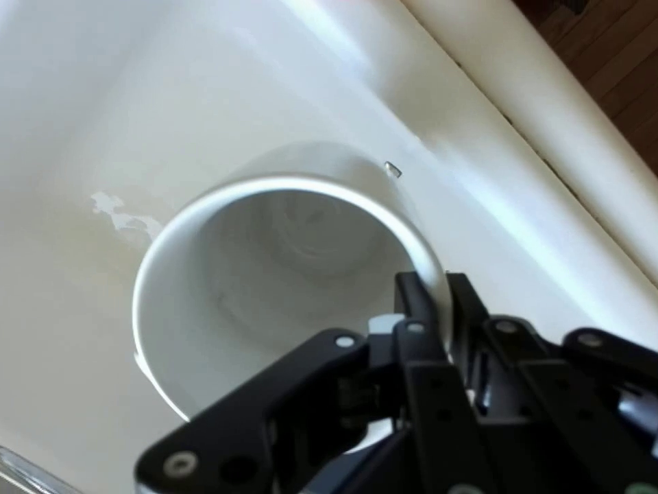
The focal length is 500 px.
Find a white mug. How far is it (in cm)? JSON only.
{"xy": [273, 263], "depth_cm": 23.9}
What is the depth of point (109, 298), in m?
0.585
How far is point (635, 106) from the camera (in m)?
1.282
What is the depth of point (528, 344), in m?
0.121
